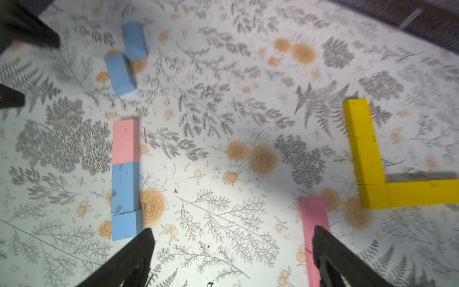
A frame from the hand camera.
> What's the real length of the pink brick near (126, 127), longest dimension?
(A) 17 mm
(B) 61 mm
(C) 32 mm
B
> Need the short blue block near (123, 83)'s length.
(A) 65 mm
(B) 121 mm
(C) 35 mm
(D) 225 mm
A
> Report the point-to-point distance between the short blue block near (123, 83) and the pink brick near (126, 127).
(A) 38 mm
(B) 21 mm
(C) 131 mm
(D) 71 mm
D
